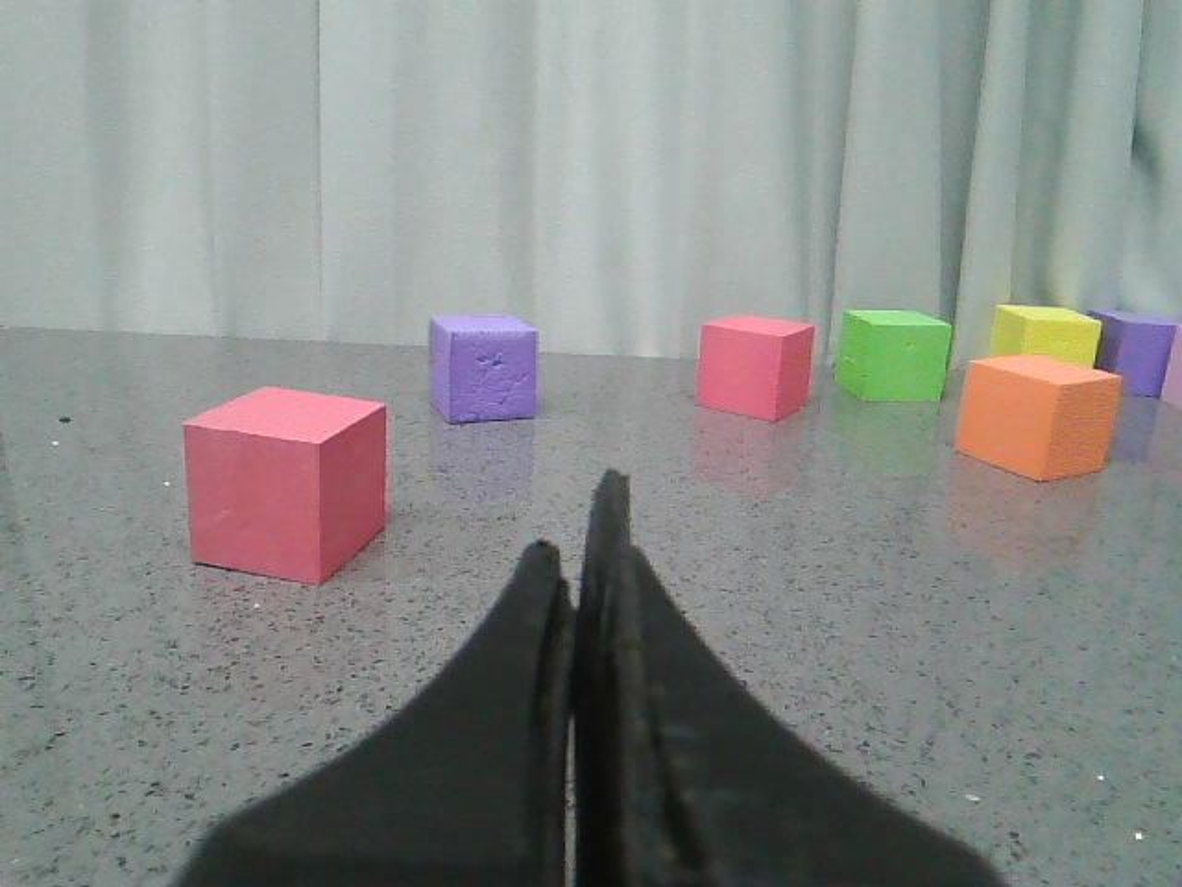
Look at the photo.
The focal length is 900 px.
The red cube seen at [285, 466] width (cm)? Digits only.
8.0

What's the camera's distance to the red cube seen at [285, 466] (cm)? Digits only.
35.3

